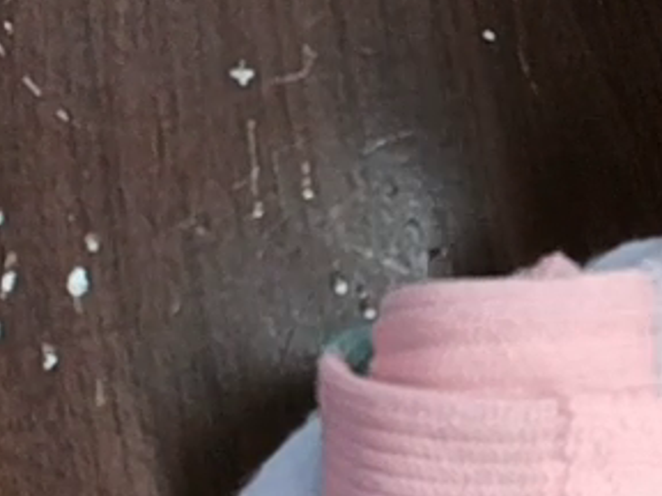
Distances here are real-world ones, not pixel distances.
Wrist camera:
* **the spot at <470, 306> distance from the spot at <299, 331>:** 1.8 inches
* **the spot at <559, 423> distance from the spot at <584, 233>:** 3.0 inches
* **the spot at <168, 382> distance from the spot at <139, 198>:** 1.1 inches
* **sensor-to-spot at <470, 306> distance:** 3.2 inches
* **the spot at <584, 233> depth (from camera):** 5.7 inches
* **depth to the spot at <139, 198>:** 4.7 inches
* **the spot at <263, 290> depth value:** 4.8 inches
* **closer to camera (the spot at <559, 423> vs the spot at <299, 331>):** the spot at <559, 423>
